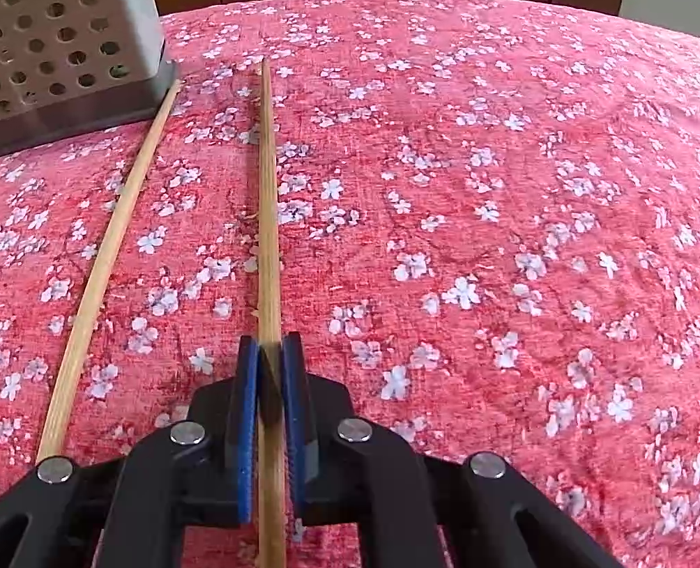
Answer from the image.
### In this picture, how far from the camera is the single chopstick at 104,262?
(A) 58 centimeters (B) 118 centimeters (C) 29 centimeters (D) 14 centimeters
D

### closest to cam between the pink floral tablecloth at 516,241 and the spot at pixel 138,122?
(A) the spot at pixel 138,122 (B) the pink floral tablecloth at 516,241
B

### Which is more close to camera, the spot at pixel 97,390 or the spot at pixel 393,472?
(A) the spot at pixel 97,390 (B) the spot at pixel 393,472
B

